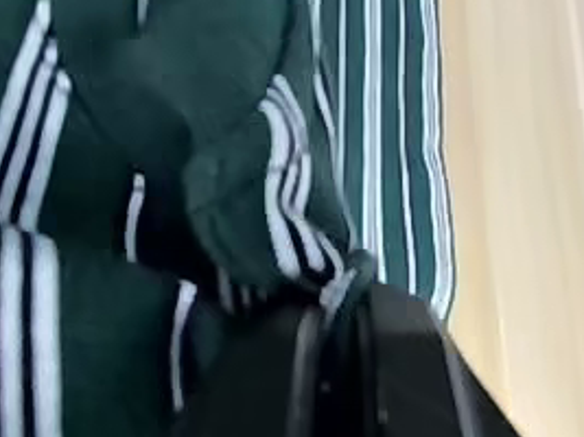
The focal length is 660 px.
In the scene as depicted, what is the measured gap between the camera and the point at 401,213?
25.8cm

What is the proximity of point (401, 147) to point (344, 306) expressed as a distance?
0.19 metres

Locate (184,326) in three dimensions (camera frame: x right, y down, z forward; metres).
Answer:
(-0.015, 0.016, 0.095)

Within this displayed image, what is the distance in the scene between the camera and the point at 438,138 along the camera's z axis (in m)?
0.28

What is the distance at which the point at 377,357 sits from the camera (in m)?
0.07

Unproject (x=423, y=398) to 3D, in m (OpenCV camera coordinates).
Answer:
(0.013, 0.018, 0.066)

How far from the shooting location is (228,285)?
0.09 metres

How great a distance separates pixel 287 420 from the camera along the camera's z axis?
65 mm

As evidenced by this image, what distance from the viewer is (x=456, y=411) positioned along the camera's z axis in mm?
65

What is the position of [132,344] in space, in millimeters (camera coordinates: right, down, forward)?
(-22, 18, 92)

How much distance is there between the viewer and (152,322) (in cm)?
9.4

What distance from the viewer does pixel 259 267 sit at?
0.09 m

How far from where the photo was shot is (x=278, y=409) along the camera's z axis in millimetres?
66
